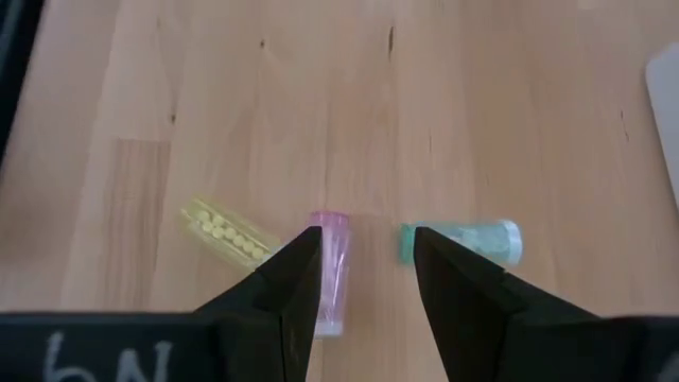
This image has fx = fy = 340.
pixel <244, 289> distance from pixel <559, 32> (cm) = 29.3
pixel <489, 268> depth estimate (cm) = 8.1
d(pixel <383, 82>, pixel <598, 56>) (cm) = 16.5
